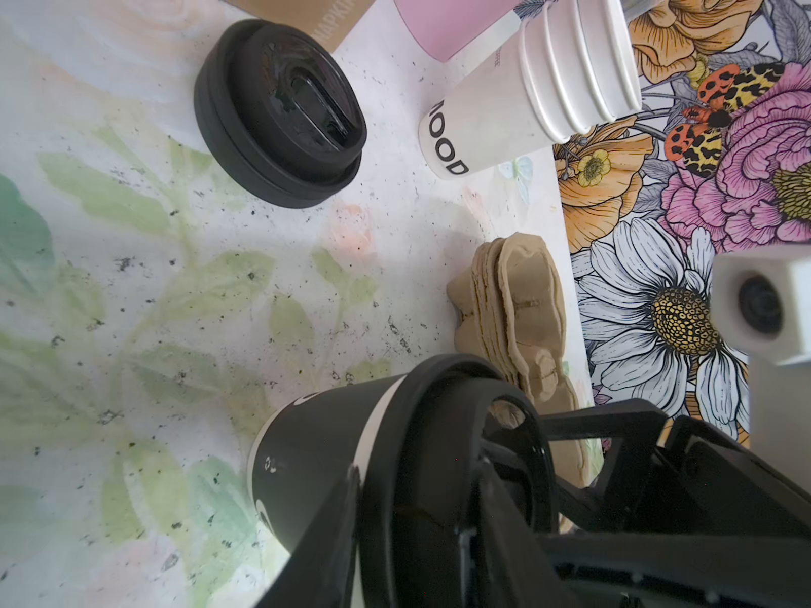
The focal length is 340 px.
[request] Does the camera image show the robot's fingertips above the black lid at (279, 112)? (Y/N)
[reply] N.
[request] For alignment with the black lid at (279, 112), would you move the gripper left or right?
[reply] Going by the photo, left.
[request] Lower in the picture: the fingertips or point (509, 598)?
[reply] Point (509, 598) is lower in the picture.
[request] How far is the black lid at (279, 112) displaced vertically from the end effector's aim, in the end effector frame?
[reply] Approximately 8.7 cm up.
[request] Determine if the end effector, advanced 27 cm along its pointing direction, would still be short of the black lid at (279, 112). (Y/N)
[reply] N.
